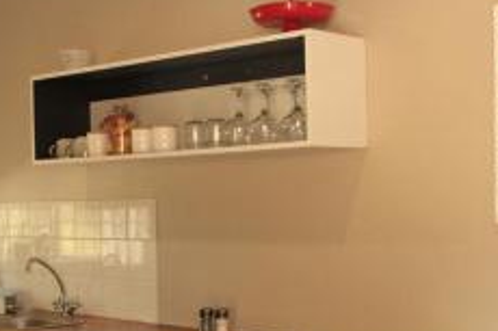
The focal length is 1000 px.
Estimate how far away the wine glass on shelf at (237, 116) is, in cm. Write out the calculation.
Opposite edges: (237, 85), (236, 146)
Real size ≈ 20.2 cm
Apparent size = √((237 − 236)² + (146 − 85)²) = 61 px
Depth = focal length × real size ÷ apparent size = 1000 × 20.2 ÷ 61 = 331.1 cm
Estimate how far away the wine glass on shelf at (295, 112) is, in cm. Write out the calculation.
Opposite edges: (293, 78), (293, 142)
Real size ≈ 20.0 cm
Apparent size = 142 − 78 = 64 px
Depth = focal length × real size ÷ apparent size = 1000 × 20.0 ÷ 64 = 312.5 cm
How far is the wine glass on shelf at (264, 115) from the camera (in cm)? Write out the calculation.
Opposite edges: (263, 82), (263, 143)
Real size ≈ 19.8 cm
Apparent size = 143 − 82 = 61 px
Depth = focal length × real size ÷ apparent size = 1000 × 19.8 ÷ 61 = 324.6 cm
